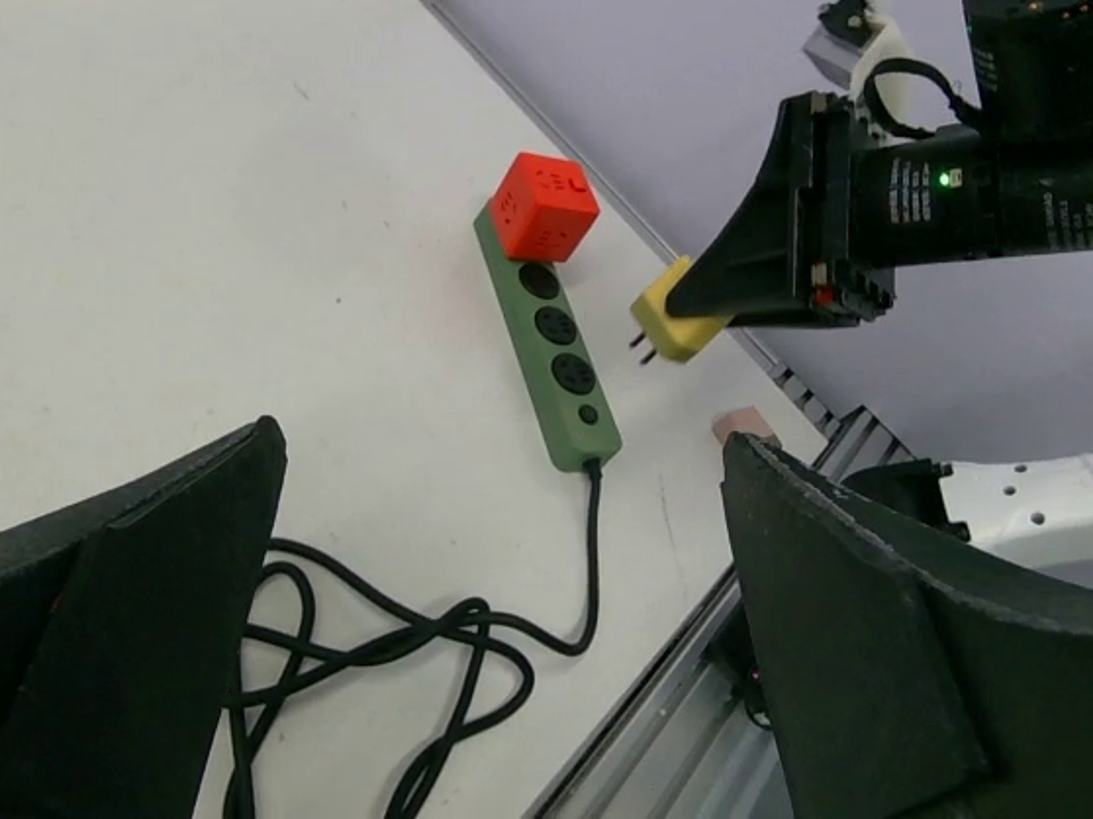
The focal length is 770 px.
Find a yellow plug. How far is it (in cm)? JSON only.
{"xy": [676, 339], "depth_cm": 41.2}
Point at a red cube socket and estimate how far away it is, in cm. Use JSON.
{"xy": [545, 206], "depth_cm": 57.0}
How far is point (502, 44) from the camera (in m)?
0.91
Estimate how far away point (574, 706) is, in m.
0.45
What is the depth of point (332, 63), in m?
0.71
